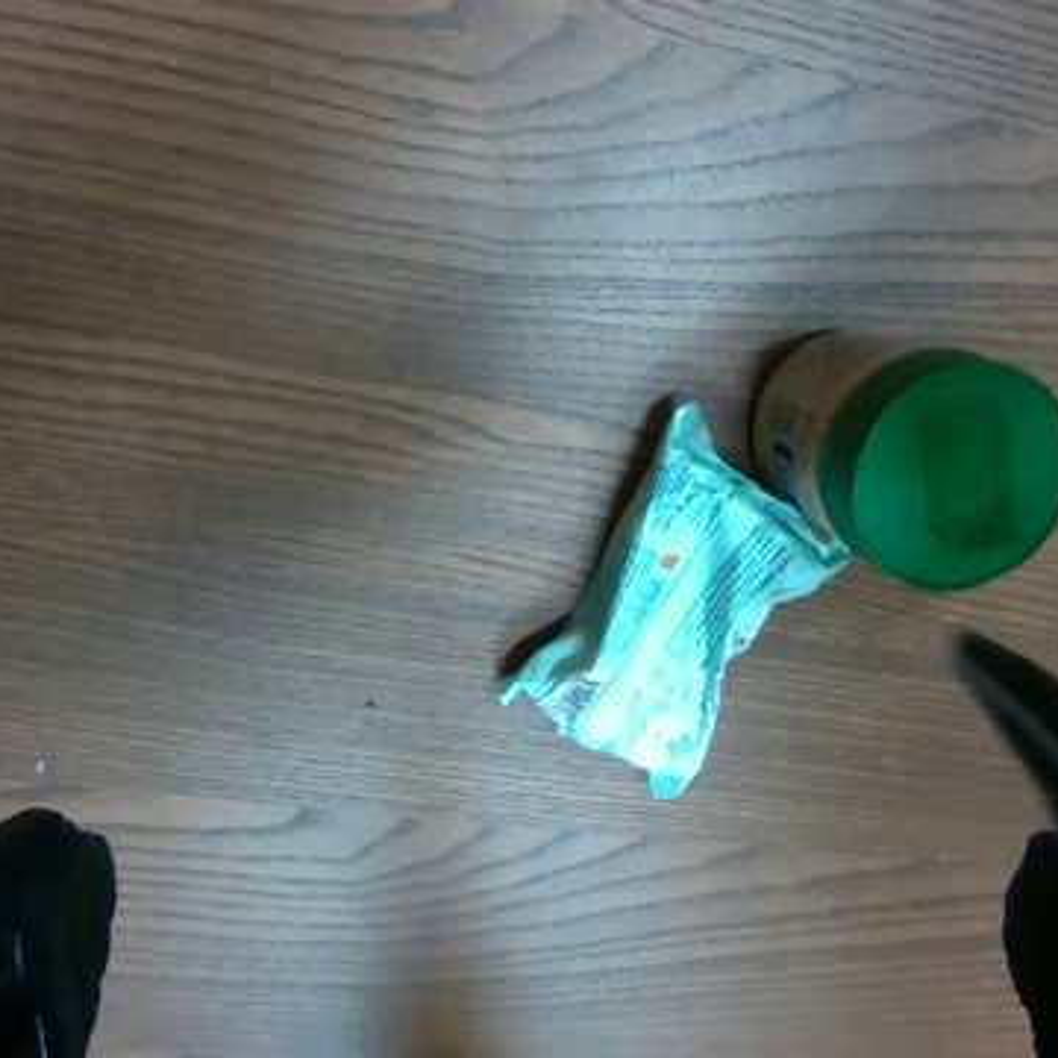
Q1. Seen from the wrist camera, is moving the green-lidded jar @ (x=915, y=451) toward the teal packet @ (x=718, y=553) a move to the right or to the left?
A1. left

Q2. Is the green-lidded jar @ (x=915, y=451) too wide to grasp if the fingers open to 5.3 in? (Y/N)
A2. N

